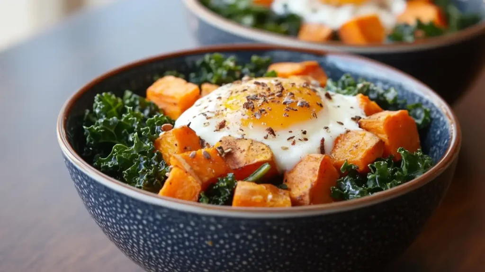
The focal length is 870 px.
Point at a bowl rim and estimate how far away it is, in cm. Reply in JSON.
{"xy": [257, 212], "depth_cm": 30.5}
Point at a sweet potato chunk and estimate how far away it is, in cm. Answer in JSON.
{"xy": [393, 131], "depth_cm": 37.4}
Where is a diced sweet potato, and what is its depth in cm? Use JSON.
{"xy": [246, 156], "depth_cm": 35.1}
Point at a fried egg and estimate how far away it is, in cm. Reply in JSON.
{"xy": [275, 117], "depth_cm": 37.2}
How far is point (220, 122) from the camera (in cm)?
37.5
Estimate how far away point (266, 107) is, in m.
0.375
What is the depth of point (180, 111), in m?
0.398
